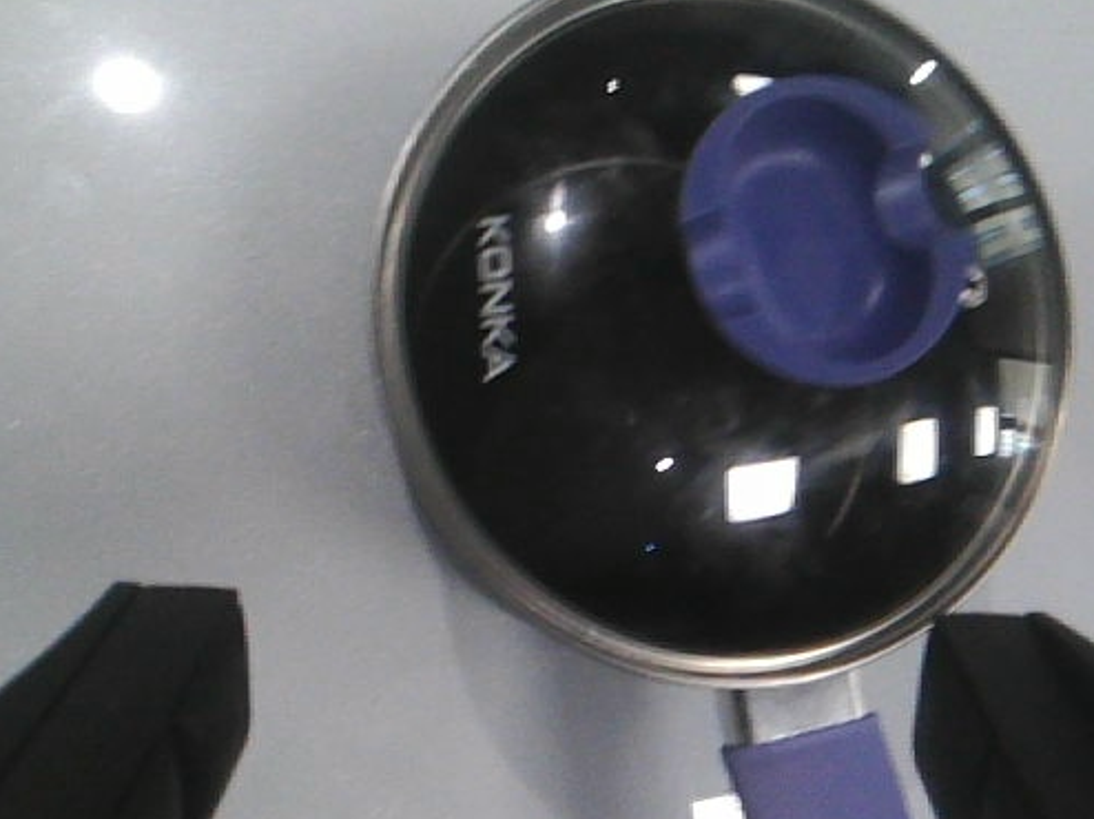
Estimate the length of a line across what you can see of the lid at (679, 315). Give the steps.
True span ≈ 15.9 cm
Endpoints: (381, 274), (1063, 368)
Span in the image = √((1063 − 381)² + (368 − 274)²) = 688 px
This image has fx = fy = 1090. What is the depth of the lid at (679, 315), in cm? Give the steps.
Distance = focal length × true span / span in the image = 1090 × 15.9 / 688 = 25.2 cm
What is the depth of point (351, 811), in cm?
29.9
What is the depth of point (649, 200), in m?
0.237
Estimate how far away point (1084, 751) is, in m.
0.091
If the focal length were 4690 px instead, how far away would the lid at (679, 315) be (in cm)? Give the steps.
Distance = focal length × true span / span in the image = 4690 × 15.9 / 688 = 108.4 cm
